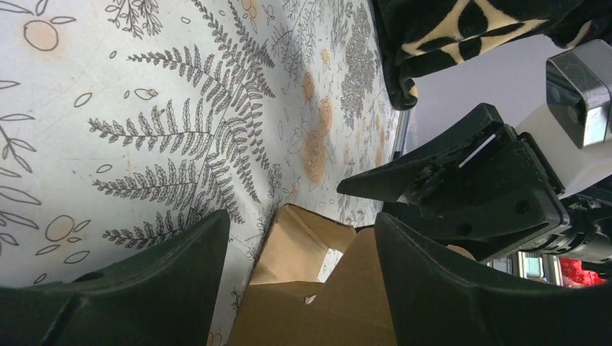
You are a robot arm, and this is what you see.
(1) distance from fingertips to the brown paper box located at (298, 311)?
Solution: 4.6 cm.
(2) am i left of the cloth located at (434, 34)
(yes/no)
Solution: Yes.
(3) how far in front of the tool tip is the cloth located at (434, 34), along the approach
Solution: 30.2 cm.
